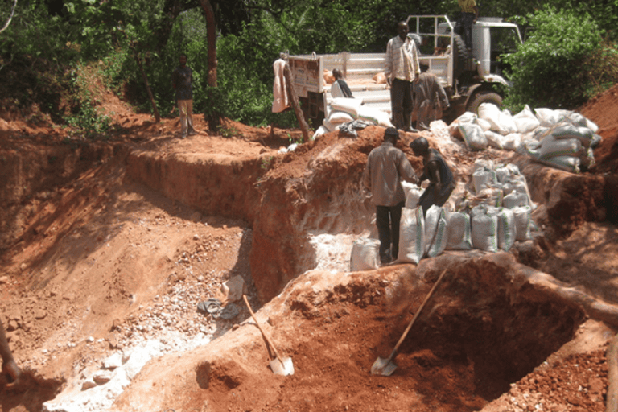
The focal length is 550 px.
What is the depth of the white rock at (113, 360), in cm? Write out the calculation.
Edge pixels: (102, 365), (122, 357)
Physical span ≈ 30.7 cm
Apparent span = √((122 - 102)² + (365 - 357)²) = 22 px
Depth = focal length × physical span / apparent span = 550 × 30.7 / 22 = 767.5 cm
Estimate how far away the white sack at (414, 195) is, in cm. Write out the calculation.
Edge pixels: (416, 186), (407, 208)
Physical span ≈ 25.9 cm
Apparent span = √((416 - 407)² + (208 - 186)²) = 24 px
Depth = focal length × physical span / apparent span = 550 × 25.9 / 24 = 593.5 cm
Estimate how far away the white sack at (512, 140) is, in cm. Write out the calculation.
Edge pixels: (501, 142), (521, 142)
Physical span ≈ 27.2 cm
Apparent span = 521 - 501 = 20 px
Depth = focal length × physical span / apparent span = 550 × 27.2 / 20 = 748.0 cm
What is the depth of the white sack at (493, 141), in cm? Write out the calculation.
Edge pixels: (484, 132), (502, 148)
Physical span ≈ 34.3 cm
Apparent span = √((502 - 484)² + (148 - 132)²) = 24 px
Depth = focal length × physical span / apparent span = 550 × 34.3 / 24 = 786.0 cm
